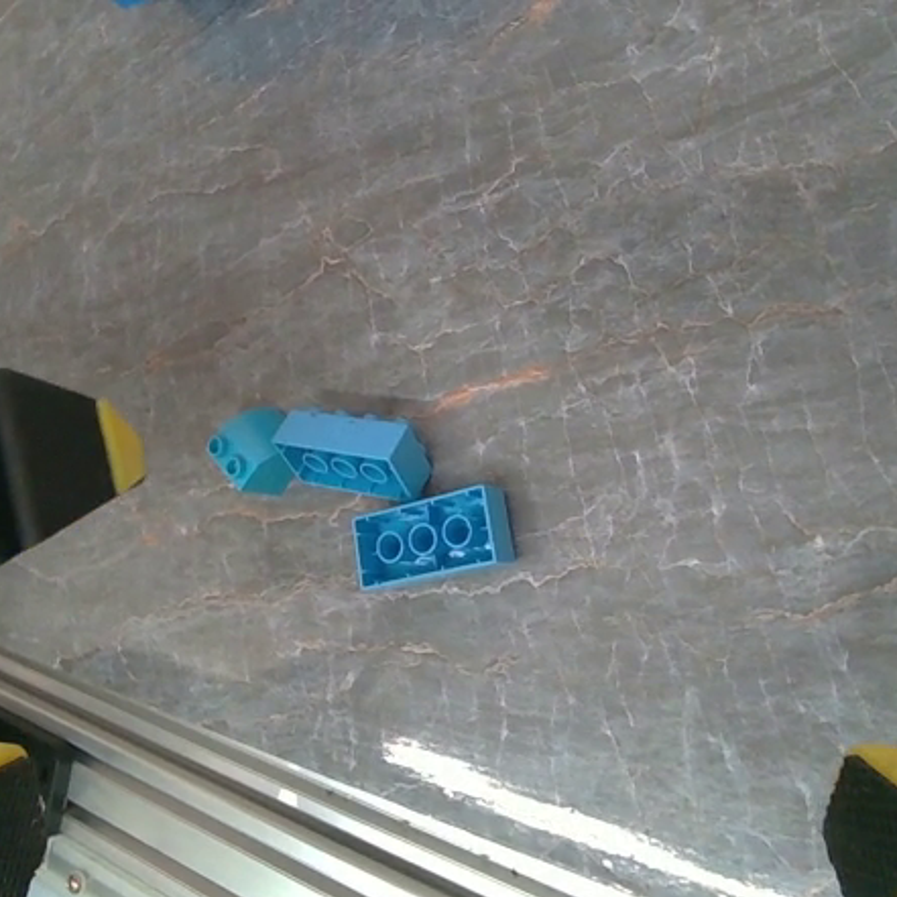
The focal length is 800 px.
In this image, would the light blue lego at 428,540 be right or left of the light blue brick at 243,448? right
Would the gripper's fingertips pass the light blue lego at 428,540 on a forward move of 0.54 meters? yes
